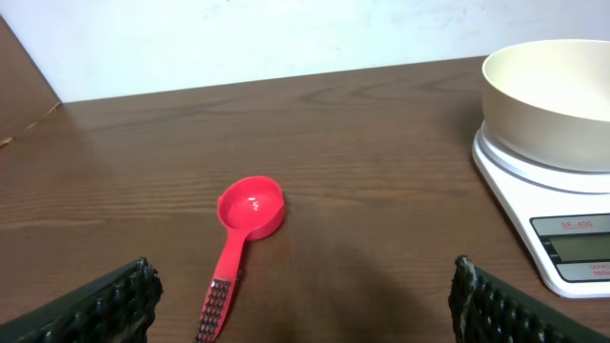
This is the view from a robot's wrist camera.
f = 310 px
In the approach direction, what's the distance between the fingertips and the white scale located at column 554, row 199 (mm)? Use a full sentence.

The gripper's remaining advance to be level with the white scale located at column 554, row 199 is 158 mm.

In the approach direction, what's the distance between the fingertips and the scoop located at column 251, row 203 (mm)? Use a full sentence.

The gripper's remaining advance to be level with the scoop located at column 251, row 203 is 207 mm.

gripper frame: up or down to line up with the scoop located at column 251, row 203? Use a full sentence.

For pointing at the scoop located at column 251, row 203, the required vertical shift in the gripper's own frame is down.

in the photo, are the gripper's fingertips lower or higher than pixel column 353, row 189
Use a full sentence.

The gripper's fingertips are lower in the photo.

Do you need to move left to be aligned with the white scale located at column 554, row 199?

Nope

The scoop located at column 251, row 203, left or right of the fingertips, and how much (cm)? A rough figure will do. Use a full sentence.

Compared with the fingertips, the scoop located at column 251, row 203 sits off to the side by 6 cm left.

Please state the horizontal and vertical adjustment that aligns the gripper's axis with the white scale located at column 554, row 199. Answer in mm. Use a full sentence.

The sideways and vertical offset from the gripper's axis to the white scale located at column 554, row 199 is 214 mm right and 67 mm down.

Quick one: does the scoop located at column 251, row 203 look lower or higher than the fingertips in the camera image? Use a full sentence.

In the camera image, the scoop located at column 251, row 203 appears higher than the fingertips.

